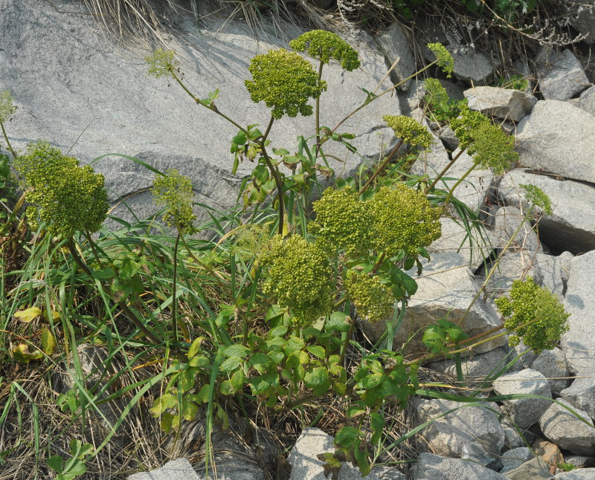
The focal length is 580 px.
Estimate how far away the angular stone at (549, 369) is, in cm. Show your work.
Edges: (541, 352), (568, 385)
Physical size: about 27.1 cm
Size in the image = sqrt((568 - 541)^2 + (385 - 352)^2) = 43 px
Distance = focal length * physical size / size in the image = 580 * 27.1 / 43 = 365.5 cm
